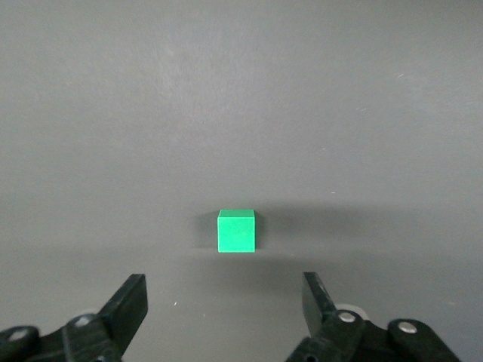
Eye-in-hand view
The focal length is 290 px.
the green cube offset above or below gripper aim (wrist camera)	Up 16 millimeters
the green cube approach-axis distance ahead of gripper	111 millimeters
the green cube left/right from fingers	Right 3 millimeters
